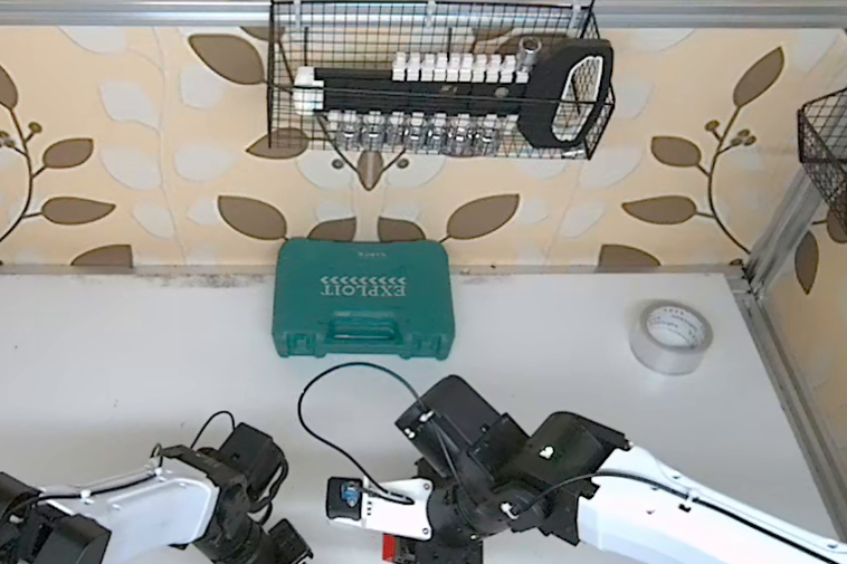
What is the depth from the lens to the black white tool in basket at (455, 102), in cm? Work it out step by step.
Opposite edges: (453, 51), (457, 154)
True size ≈ 11.2 cm
Apparent size = sqrt((457 - 453)^2 + (154 - 51)^2) = 103 px
Focal length ≈ 820 px
Distance from the camera = focal length * true size / apparent size = 820 * 11.2 / 103 = 89.2 cm
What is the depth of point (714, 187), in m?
1.15
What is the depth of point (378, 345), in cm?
111.5
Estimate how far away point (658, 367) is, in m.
1.12
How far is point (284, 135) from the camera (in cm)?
114.0
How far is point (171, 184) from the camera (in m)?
1.14
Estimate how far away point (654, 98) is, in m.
1.04
